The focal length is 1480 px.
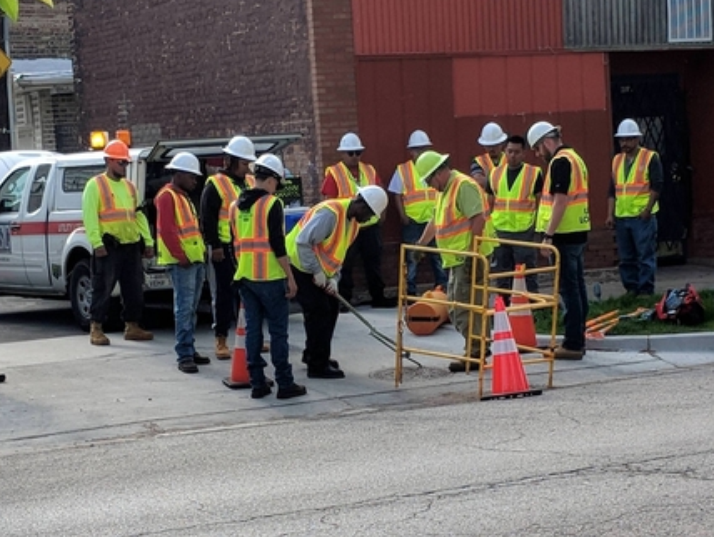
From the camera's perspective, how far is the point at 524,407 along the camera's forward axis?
10.7 metres

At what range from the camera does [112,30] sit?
22.4 meters

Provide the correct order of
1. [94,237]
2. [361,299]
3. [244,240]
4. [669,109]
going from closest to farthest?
[244,240]
[94,237]
[361,299]
[669,109]

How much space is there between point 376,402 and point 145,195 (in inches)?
177

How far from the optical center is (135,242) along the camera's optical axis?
14.3 metres

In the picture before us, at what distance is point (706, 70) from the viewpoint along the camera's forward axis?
66.8ft

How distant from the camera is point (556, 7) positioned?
61.9 ft

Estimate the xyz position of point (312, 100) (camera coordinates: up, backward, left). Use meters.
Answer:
(1.98, -17.56, 0.52)

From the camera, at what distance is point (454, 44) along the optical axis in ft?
59.8

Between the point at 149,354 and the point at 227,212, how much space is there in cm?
161

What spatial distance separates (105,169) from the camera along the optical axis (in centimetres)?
1540

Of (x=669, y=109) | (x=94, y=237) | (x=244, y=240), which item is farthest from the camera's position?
(x=669, y=109)

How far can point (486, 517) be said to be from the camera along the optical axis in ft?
23.7

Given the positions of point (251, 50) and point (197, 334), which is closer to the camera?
point (197, 334)

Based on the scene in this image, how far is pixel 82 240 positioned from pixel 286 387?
477 cm

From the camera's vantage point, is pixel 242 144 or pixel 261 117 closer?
pixel 242 144

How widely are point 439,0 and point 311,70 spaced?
190 cm

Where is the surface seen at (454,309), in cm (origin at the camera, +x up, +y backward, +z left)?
(-34, -1233, -81)

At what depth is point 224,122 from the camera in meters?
19.7

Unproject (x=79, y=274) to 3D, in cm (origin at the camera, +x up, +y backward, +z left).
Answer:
(-6, -1575, 297)

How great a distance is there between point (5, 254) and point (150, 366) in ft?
13.7

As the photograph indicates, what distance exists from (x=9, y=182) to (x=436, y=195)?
486cm

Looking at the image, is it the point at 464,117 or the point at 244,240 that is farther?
the point at 464,117
